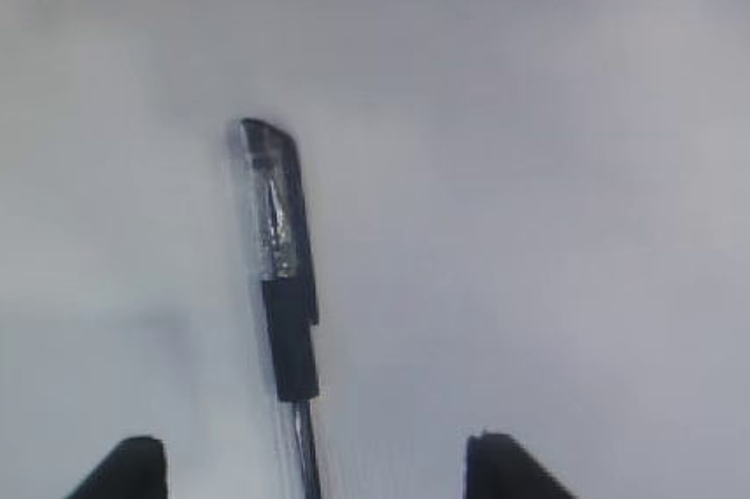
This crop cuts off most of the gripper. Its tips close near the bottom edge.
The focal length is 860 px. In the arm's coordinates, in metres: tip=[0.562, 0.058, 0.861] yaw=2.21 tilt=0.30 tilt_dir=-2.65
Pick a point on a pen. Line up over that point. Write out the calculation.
Pen: pixel (286, 335)
Spot straight below the gripper: (296, 382)
Offset right in the image ~ -0.003 m
Offset up in the image ~ 0.011 m
Image right, in the arm's axes = (cos(yaw), sin(yaw)) = (cos(2.21), sin(2.21)) = (-0.597, 0.803)
Image up, in the arm's axes = (-sin(yaw), cos(yaw)) = (-0.803, -0.597)
Move = offset right * image right + offset up * image up = -0.003 * (-0.597, 0.803) + 0.011 * (-0.803, -0.597) = (-0.007, -0.009) m
New position = tip + move = (0.562, 0.058) + (-0.007, -0.009) = (0.555, 0.049) m
Distance to move = sqrt((-0.007)**2 + (-0.009)**2) = 0.011 m
Lined up already (within 0.02 m)? 0.011 < 0.02, so yes
